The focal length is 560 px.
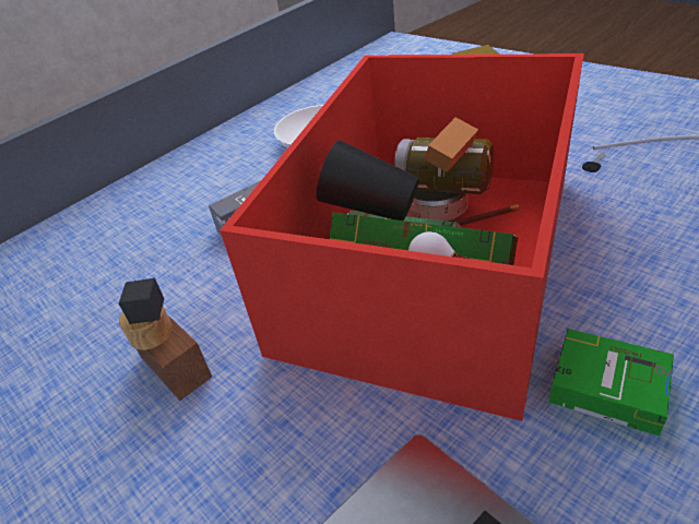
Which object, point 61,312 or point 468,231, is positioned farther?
point 61,312

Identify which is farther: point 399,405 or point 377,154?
point 377,154

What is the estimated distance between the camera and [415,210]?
0.71m

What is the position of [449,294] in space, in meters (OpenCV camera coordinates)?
(0.075, 0.024, 0.426)

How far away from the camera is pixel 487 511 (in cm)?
42.8

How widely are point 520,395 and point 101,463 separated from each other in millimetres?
384

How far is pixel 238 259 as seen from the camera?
489mm

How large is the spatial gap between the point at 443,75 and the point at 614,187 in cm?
25.8

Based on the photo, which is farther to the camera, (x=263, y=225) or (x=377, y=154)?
(x=377, y=154)

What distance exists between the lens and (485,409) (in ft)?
1.65

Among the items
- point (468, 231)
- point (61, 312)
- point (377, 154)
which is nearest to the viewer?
point (468, 231)

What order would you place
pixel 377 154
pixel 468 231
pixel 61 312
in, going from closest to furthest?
pixel 468 231 < pixel 61 312 < pixel 377 154

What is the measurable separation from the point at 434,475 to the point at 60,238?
0.64 metres

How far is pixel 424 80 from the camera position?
2.359ft

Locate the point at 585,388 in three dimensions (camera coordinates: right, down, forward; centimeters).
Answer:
(19.7, 10.6, 48.3)

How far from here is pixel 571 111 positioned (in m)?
0.55

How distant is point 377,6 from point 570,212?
73.4cm

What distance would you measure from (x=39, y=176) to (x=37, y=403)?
15.80 inches

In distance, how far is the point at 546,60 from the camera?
2.149 feet

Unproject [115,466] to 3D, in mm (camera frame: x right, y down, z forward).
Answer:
(-218, 191, 501)

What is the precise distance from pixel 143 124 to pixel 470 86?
0.54 metres

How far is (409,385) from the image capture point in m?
0.52

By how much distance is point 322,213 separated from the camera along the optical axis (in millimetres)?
658
